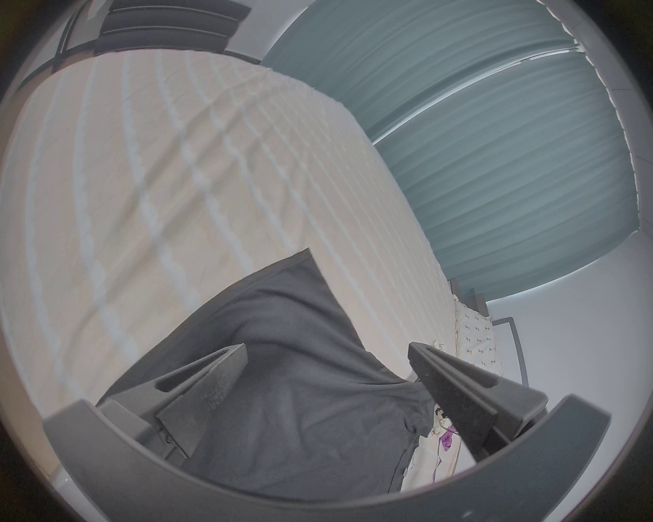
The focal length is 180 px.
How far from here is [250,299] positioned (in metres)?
0.188

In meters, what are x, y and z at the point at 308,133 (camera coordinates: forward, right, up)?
(0.429, -0.047, 0.359)

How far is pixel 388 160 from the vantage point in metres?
1.252

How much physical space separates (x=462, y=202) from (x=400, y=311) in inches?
48.88

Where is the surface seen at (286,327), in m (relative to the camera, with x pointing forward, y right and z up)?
(0.207, -0.049, -0.082)

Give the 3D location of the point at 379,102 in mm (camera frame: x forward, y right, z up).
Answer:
(1026, 410, 1215)

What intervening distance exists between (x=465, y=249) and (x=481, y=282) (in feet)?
1.381

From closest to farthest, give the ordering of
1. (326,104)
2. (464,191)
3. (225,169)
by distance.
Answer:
(225,169), (326,104), (464,191)

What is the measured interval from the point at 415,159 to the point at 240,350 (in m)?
1.539

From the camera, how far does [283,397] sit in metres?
0.172

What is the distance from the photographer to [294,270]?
24.2 centimetres

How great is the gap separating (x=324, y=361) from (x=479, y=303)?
1.798 meters

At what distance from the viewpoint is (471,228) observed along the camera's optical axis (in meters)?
1.176

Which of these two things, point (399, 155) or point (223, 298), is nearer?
point (223, 298)

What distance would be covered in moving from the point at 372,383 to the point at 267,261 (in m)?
0.283

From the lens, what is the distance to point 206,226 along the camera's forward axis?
18.1cm

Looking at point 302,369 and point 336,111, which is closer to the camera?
point 302,369

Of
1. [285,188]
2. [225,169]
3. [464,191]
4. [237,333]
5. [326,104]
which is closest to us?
[237,333]

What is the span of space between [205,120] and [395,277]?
57.1 centimetres

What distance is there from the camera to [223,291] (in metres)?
0.174

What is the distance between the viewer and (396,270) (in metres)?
0.522

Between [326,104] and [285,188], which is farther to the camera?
[326,104]

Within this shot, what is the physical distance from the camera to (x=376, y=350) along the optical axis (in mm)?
328
